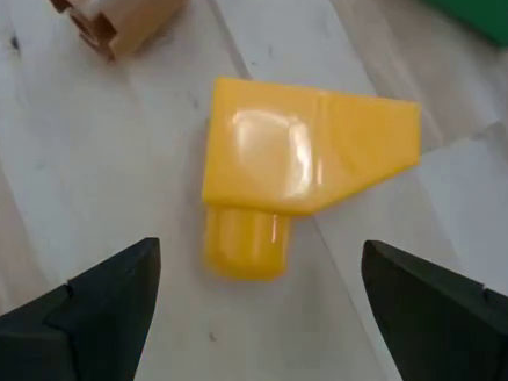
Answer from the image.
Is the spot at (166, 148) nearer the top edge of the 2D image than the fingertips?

Yes

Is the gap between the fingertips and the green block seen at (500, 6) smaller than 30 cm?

Yes

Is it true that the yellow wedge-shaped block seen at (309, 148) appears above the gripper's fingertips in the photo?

Yes

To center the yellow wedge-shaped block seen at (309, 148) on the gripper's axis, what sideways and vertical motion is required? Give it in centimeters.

Right 1.3 cm, up 2.9 cm

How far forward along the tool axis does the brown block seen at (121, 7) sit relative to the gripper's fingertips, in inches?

1.4 in

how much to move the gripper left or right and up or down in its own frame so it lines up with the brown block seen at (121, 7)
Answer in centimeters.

Left 4.5 cm, up 6.8 cm

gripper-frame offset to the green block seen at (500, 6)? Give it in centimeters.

Right 9.1 cm, up 7.1 cm, forward 5.8 cm

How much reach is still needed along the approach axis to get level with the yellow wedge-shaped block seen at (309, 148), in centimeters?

1.0 cm

